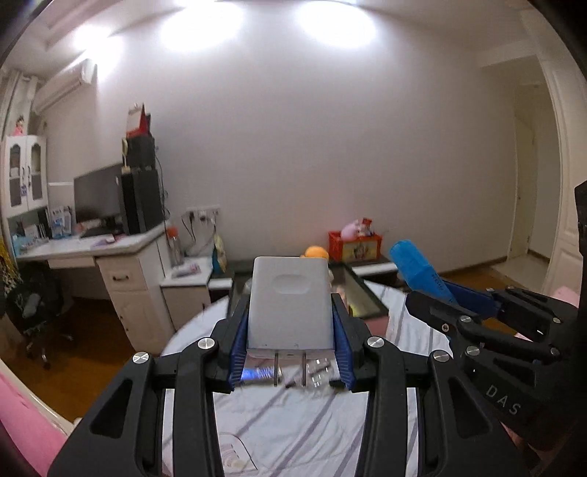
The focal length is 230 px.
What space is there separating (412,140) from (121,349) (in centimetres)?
261.3

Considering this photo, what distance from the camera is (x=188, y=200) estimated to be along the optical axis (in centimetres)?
138.2

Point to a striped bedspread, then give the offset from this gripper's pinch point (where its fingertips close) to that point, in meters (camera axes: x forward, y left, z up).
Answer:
[316,422], offset (0.077, -0.035, -0.185)

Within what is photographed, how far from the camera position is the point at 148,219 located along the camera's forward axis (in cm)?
113.1

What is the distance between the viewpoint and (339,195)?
150.7 cm

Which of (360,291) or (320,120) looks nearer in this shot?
(360,291)

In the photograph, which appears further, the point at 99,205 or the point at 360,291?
the point at 99,205

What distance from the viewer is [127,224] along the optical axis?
104.3cm

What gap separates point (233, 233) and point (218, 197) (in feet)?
0.858

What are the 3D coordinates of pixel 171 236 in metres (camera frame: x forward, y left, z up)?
(1.300, 0.739, 0.031)

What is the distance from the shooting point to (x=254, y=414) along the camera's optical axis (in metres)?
0.221

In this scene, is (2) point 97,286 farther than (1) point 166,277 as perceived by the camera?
Yes

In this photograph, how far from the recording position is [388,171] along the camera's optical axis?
1.506 metres

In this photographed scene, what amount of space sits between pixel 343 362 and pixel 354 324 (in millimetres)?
18

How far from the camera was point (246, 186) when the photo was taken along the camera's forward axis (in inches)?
55.52

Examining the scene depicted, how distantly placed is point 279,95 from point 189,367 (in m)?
1.566

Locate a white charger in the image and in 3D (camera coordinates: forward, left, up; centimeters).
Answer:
(288,308), at (9.7, 0.0, -3.0)

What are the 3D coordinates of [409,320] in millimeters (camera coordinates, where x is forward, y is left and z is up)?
(381, -241, -156)

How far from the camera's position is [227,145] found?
1318mm
